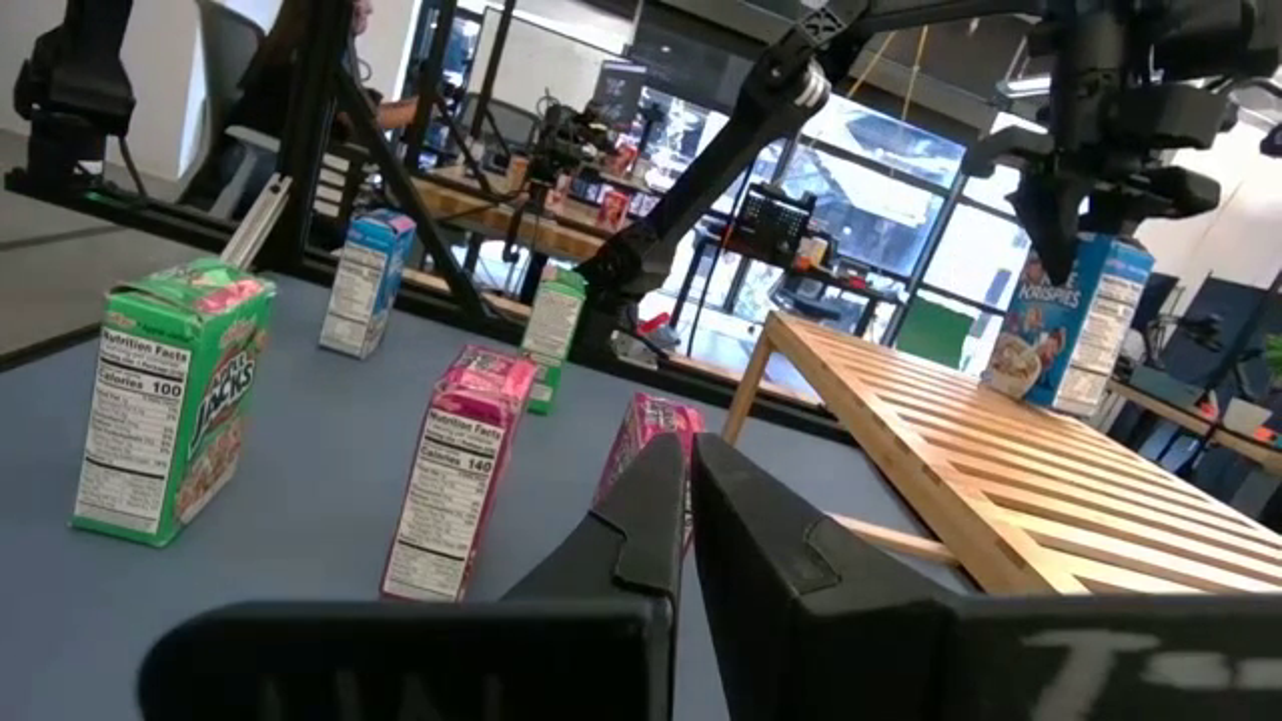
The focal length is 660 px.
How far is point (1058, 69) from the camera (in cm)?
47.9
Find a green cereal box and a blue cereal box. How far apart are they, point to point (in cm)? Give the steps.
Green cereal box: at (185, 327), depth ≈ 27.1 cm
Blue cereal box: at (1066, 323), depth ≈ 45.7 cm
Gap across the image ≈ 49.1 cm
Depth gap = 45.7 − 27.1 = 18.6 cm
Distance = √(gap across the image² + depth gap²) = √(49.1² + 18.6²) = 52.5 cm
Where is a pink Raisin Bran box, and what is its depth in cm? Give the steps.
Location: (487, 381)
Opposite edges: (413, 462), (493, 489)
Size in the image = √((493 − 413)² + (489 − 462)²) = 84 px
Real size ≈ 3.8 cm
Depth = focal length × real size / size in the image = 660 × 3.8 / 84 = 29.9 cm
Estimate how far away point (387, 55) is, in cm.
317.3
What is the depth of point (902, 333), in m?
4.50
